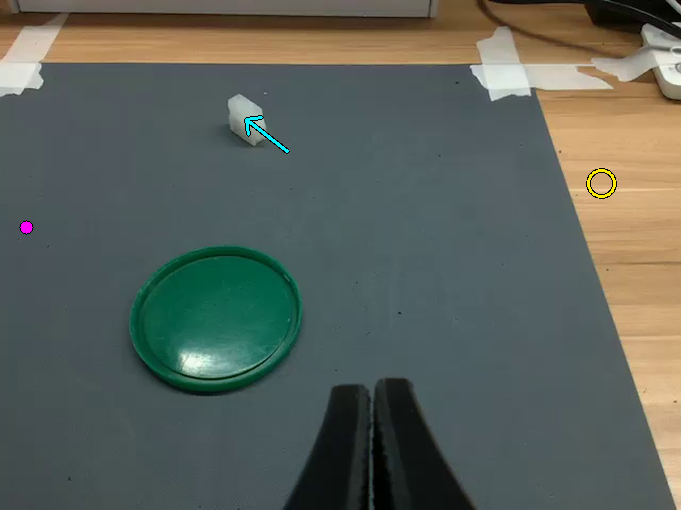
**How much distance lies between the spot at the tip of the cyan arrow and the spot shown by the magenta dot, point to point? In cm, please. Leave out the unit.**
14.6

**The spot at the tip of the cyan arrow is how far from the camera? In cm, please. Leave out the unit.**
41.6

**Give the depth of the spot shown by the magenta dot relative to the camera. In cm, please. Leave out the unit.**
37.3

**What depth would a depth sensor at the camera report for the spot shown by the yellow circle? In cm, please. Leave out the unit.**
39.0

